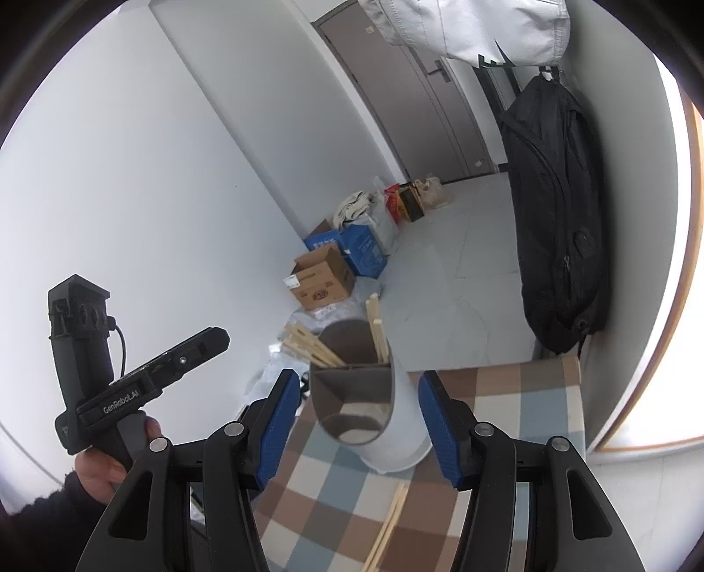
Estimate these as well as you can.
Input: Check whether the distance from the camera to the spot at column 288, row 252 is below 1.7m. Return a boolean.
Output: True
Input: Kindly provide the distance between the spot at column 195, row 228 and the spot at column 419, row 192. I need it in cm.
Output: Around 143.1cm
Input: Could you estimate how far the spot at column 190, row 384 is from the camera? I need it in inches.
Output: Around 34.3in
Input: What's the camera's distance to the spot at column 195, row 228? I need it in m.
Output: Around 0.912m
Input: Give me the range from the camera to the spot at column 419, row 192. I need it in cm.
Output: Around 172.7cm
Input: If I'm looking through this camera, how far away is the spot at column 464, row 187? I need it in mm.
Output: Around 1802mm
